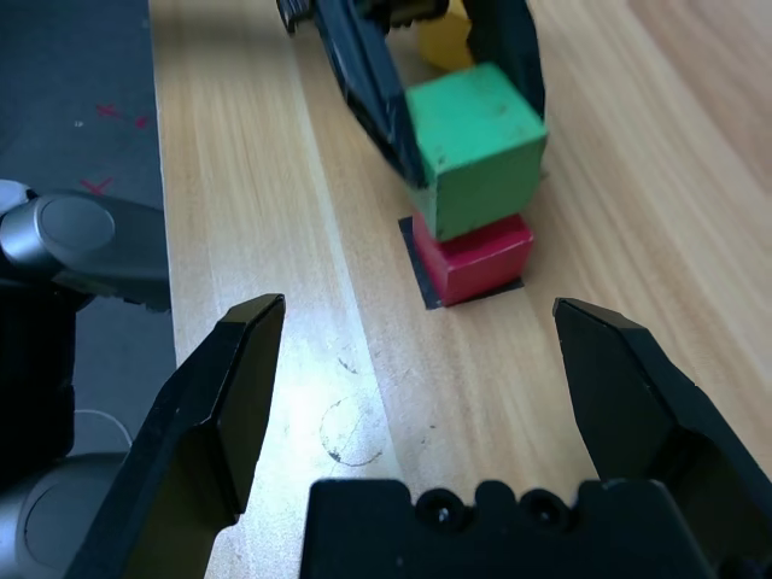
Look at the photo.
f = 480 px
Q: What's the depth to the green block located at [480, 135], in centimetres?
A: About 15.9 cm.
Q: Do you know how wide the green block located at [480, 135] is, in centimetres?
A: About 4.4 cm.
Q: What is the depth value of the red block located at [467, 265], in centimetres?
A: About 19.9 cm.
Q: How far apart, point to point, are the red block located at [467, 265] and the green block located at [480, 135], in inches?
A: About 2.3 in.
